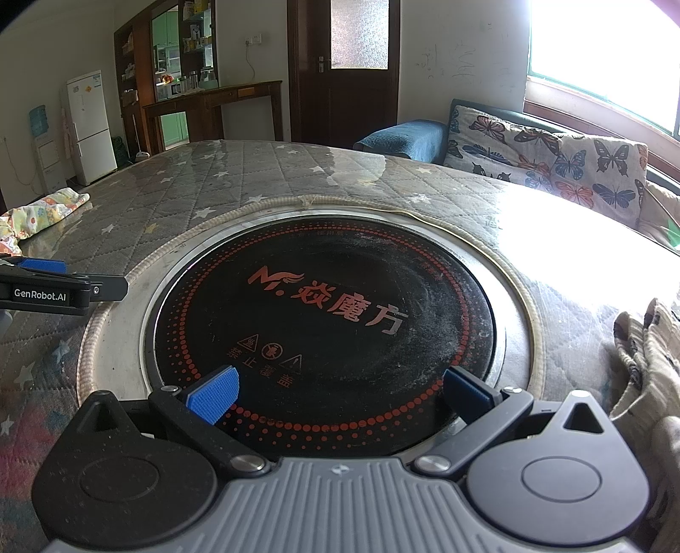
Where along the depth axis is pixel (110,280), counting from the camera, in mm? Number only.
179
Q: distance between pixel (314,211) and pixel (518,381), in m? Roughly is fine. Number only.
0.24
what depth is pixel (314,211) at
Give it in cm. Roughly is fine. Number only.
31
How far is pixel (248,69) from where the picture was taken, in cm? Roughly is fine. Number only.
204
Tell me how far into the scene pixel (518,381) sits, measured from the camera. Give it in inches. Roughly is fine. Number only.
6
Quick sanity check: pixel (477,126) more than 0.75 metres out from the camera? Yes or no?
yes
